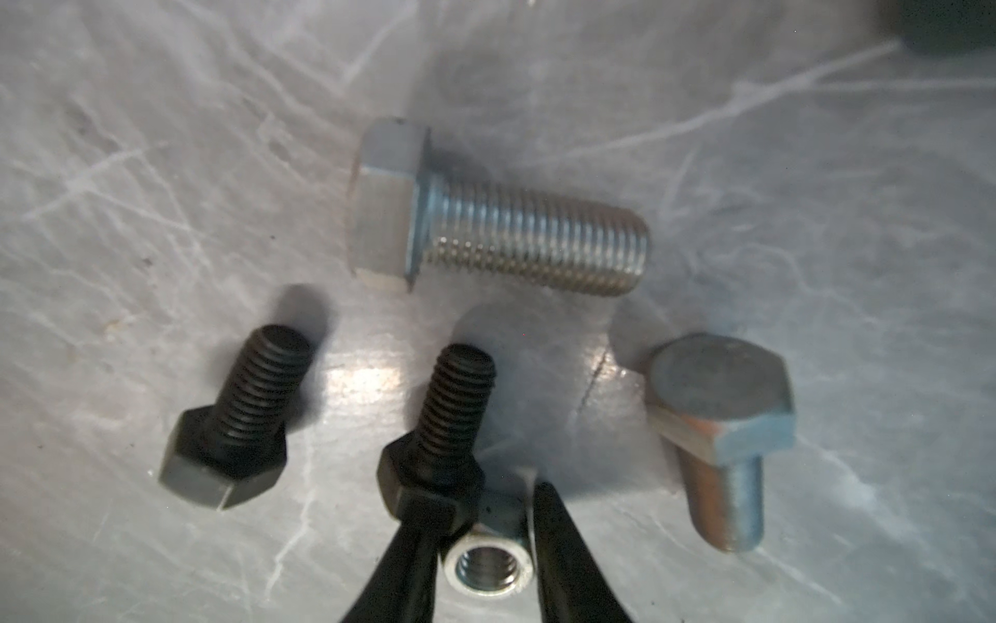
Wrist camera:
Would it be wrong to deny that the short silver screw at column 722, row 431 is to the left of the silver nut at column 488, row 566, from the camera's perspective?
A. no B. yes
Answer:
A
After rotating the image a quarter turn to the left, would the black screw at column 436, row 431 sit below or above the short silver screw at column 722, row 431?
A. above B. below
Answer:
B
